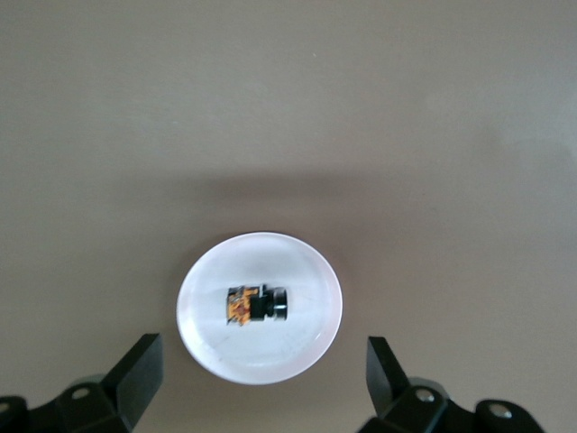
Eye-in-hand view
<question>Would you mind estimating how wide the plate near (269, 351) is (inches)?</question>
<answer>7.5</answer>
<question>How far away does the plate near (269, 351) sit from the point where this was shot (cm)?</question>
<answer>42.5</answer>
